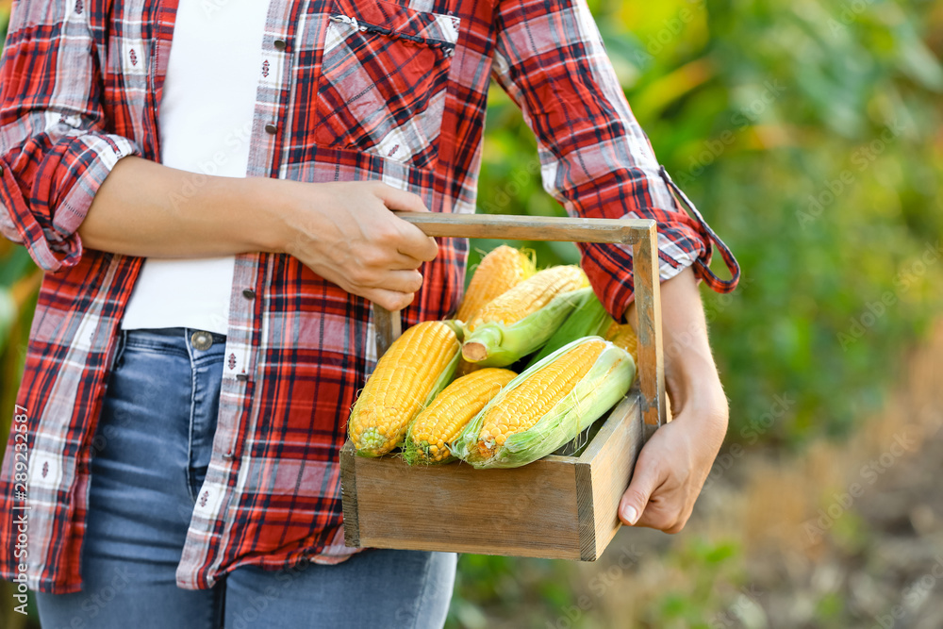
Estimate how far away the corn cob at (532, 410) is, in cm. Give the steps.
Edges: (472, 465), (622, 349)
Physical size ≈ 14.6 cm
Apparent size = √((622 − 472)² + (465 − 349)²) = 190 px
Focal length ≈ 3140 px
Distance = focal length × physical size ÷ apparent size = 3140 × 14.6 ÷ 190 = 241.3 cm
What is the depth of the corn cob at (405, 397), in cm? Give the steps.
Edges: (453, 320), (353, 445)
Physical size ≈ 12.4 cm
Apparent size = √((453 − 353)² + (445 − 320)²) = 160 px
Distance = focal length × physical size ÷ apparent size = 3140 × 12.4 ÷ 160 = 243.3 cm
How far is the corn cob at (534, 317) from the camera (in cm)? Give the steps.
Edges: (462, 356), (587, 278)
Physical size ≈ 11.9 cm
Apparent size = √((587 − 462)² + (356 − 278)²) = 147 px
Distance = focal length × physical size ÷ apparent size = 3140 × 11.9 ÷ 147 = 254.2 cm
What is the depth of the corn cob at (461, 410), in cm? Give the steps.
Edges: (489, 367), (415, 464)
Physical size ≈ 9.3 cm
Apparent size = √((489 − 415)² + (464 − 367)²) = 122 px
Distance = focal length × physical size ÷ apparent size = 3140 × 9.3 ÷ 122 = 239.4 cm
